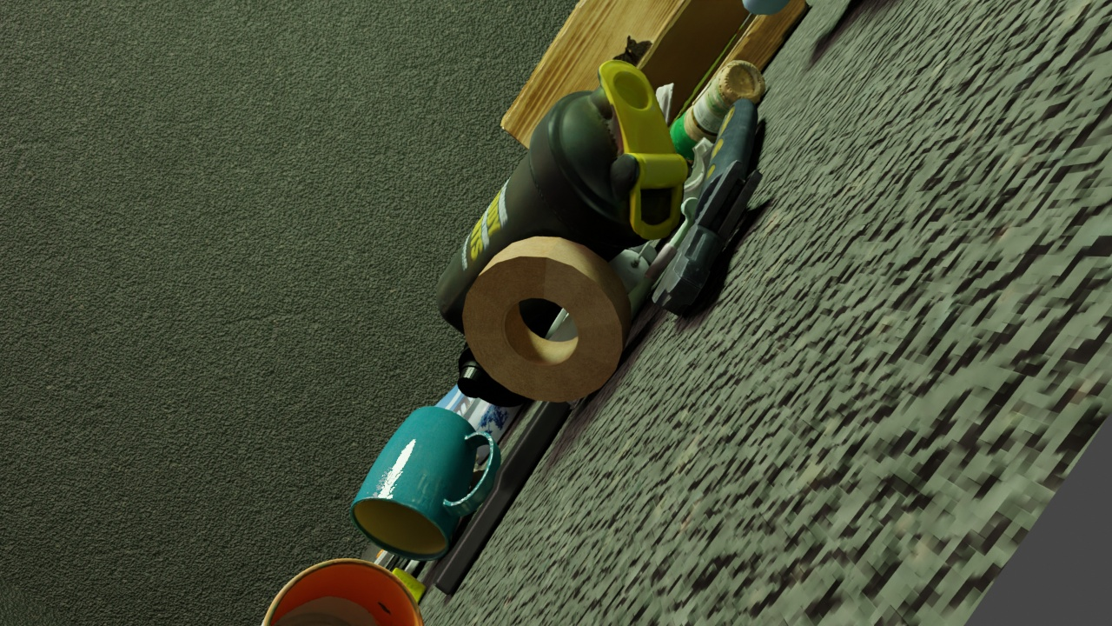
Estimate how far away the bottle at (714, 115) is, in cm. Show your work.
Edges: (672, 142), (758, 69)
Physical size across the view ~ 9.4 cm
Size in the image = sqrt((758 - 672)**2 + (142 - 69)**2) = 113 px
Focal length ~ 800 px
Depth = focal length * physical size / size in the image = 800 * 9.4 / 113 = 66.5 cm
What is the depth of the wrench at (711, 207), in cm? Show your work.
Edges: (757, 108), (672, 313)
Physical size across the view ~ 12.4 cm
Size in the image = sqrt((757 - 672)**2 + (313 - 108)**2) = 222 px
Depth = focal length * physical size / size in the image = 800 * 12.4 / 222 = 44.7 cm
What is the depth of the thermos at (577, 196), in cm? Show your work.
Edges: (436, 289), (686, 173)
Physical size across the view ~ 17.8 cm
Size in the image = sqrt((686 - 436)**2 + (289 - 173)**2) = 276 px
Depth = focal length * physical size / size in the image = 800 * 17.8 / 276 = 51.6 cm
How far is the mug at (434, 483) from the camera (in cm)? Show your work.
Edges: (465, 419), (380, 547)
Physical size across the view ~ 12.5 cm
Size in the image = sqrt((465 - 380)**2 + (547 - 419)**2) = 154 px
Depth = focal length * physical size / size in the image = 800 * 12.5 / 154 = 64.9 cm
